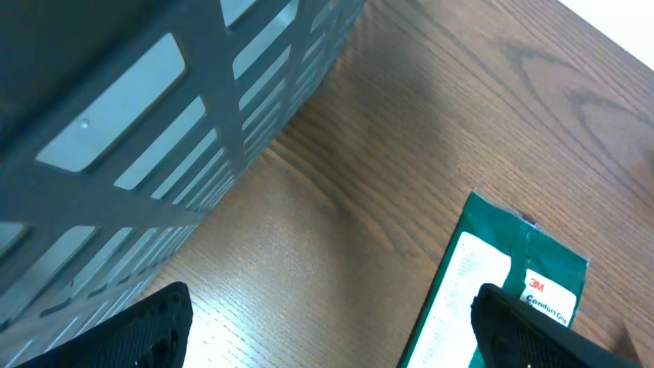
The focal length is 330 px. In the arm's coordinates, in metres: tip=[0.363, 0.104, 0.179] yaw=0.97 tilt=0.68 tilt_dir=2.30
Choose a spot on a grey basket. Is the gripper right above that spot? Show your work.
Grey basket: at (194, 106)
Where the gripper would land: (285, 269)
Error right in the picture ≈ -0.035 m
Error up in the picture ≈ 0.044 m
Picture right, in the arm's axes = (cos(yaw), sin(yaw)) = (cos(0.97), sin(0.97)) = (0.565, 0.825)
Picture up, in the arm's axes = (-sin(yaw), cos(yaw)) = (-0.825, 0.565)
Move = error right × picture right + error up × picture up = -0.035 × (0.565, 0.825) + 0.044 × (-0.825, 0.565) = (-0.056, -0.004) m
Target = tip + move = (0.363, 0.104) + (-0.056, -0.004) = (0.307, 0.100) m
Length of the move = √((-0.056)² + (-0.004)²) = 0.056 m
Lined up (within 0.02 m)? 0.056 ≥ 0.02, so no
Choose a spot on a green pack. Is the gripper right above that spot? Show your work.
Green pack: at (503, 251)
Where the gripper would land: (285, 269)
Error right in the picture ≈ 0.198 m
Error up in the picture ≈ 0.016 m
Picture right, in the arm's axes = (cos(yaw), sin(yaw)) = (cos(0.97), sin(0.97)) = (0.565, 0.825)
Picture up, in the arm's axes = (-sin(yaw), cos(yaw)) = (-0.825, 0.565)
Move = error right × picture right + error up × picture up = 0.198 × (0.565, 0.825) + 0.016 × (-0.825, 0.565) = (0.099, 0.172) m
Target = tip + move = (0.363, 0.104) + (0.099, 0.172) = (0.462, 0.276) m
Length of the move = √(0.099² + 0.172²) = 0.198 m
Lined up (within 0.02 m)? 0.198 ≥ 0.02, so no
